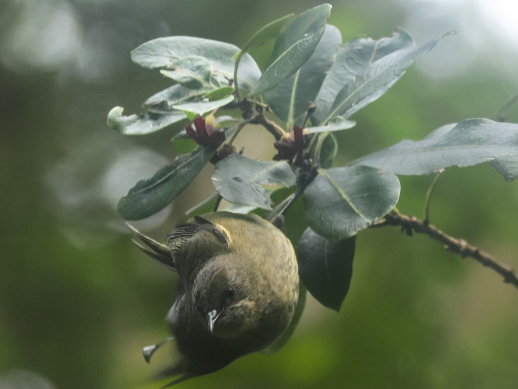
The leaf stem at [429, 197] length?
about 0.03 metres
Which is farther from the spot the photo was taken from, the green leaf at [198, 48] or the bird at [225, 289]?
the green leaf
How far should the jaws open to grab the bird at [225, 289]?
about 0.08 metres
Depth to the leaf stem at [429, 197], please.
about 0.36 metres
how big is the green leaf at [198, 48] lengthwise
about 0.07 metres
